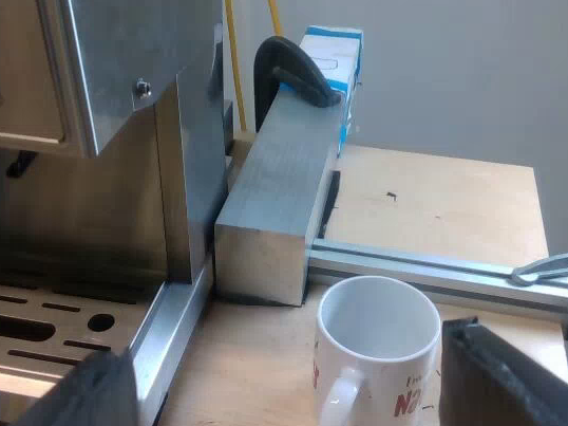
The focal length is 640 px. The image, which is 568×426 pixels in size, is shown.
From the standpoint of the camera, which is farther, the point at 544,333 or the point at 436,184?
the point at 436,184

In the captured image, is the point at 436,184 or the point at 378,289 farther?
the point at 436,184

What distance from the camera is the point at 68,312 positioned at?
0.471 meters

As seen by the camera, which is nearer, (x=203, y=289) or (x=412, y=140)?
(x=203, y=289)

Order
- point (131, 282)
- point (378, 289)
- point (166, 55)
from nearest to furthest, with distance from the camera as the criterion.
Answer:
point (166, 55) < point (378, 289) < point (131, 282)

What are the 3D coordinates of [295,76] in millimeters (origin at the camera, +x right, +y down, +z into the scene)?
(12, -154, 737)

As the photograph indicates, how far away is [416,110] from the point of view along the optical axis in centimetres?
116.4

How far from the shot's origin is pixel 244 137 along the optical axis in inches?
31.34

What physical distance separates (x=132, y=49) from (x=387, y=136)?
89.6cm

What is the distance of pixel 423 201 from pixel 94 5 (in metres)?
0.473

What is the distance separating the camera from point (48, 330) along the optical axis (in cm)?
46.3

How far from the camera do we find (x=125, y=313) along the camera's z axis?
0.472 meters

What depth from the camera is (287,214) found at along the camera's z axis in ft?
1.782

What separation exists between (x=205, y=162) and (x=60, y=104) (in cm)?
20.8

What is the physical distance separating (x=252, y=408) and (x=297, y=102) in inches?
14.39

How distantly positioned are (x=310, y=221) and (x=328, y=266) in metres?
0.051

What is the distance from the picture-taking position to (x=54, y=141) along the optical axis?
1.060 ft

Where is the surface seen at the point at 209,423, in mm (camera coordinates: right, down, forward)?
(-54, 152, 462)

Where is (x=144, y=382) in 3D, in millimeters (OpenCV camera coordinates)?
(-93, 113, 426)

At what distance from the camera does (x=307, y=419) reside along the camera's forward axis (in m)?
0.468

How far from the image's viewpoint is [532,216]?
0.688m

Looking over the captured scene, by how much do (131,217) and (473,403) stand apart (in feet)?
1.351

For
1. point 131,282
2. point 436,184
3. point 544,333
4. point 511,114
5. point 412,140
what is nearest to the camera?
point 131,282
